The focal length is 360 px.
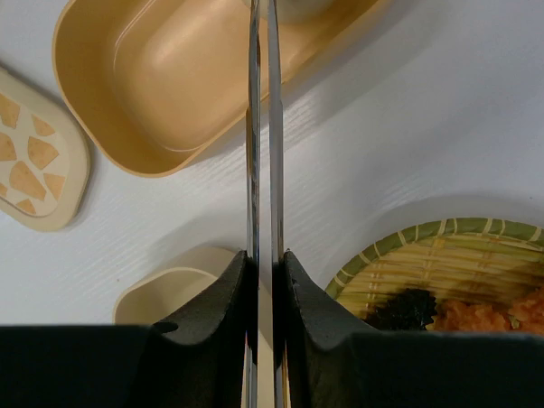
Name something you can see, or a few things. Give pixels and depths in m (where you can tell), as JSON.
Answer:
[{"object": "open orange lunch box", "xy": [157, 72], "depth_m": 0.220}, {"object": "round ribbed plate", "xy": [410, 253], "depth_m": 0.197}, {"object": "cream box", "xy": [166, 293], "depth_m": 0.263}, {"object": "whitish ball", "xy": [297, 0]}]

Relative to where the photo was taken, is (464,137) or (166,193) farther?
(166,193)

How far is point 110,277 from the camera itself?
277 mm

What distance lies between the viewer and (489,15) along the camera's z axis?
0.174 m

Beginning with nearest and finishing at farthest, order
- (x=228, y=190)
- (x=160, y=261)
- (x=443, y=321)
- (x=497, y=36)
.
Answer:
(x=497, y=36)
(x=443, y=321)
(x=228, y=190)
(x=160, y=261)

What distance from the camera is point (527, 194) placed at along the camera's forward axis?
190 millimetres

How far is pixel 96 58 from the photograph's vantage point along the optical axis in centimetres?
21.5

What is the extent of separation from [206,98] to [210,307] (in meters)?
0.159

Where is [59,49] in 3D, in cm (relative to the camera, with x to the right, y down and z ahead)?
(-11.5, -8.4, 19.2)

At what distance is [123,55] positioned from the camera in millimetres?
221

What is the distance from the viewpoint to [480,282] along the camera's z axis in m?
0.198

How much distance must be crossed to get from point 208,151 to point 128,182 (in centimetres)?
8.3

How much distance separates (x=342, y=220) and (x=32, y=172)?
22.4 centimetres

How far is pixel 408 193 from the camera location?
8.08 inches

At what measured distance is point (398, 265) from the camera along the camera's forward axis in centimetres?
20.3

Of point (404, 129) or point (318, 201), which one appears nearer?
point (404, 129)

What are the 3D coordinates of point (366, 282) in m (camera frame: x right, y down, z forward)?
(0.056, 0.046, 0.209)

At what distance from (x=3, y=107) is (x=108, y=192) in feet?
0.307
